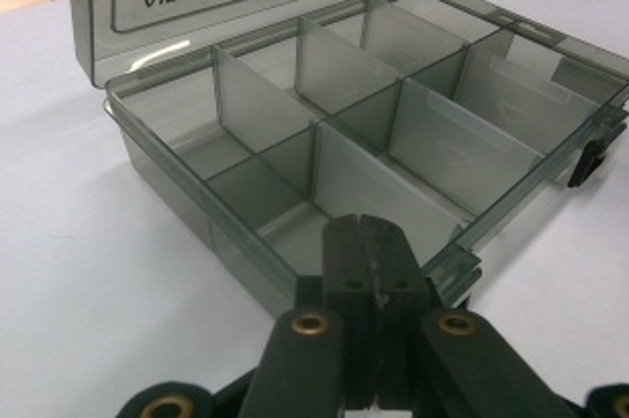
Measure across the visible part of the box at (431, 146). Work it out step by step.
True size ~ 19.7 cm
Endpoints: (127, 146), (607, 146)
Size in the image = 607 - 127 = 480 px
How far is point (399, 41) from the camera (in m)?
0.226
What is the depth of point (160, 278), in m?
0.158
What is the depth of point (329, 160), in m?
0.161
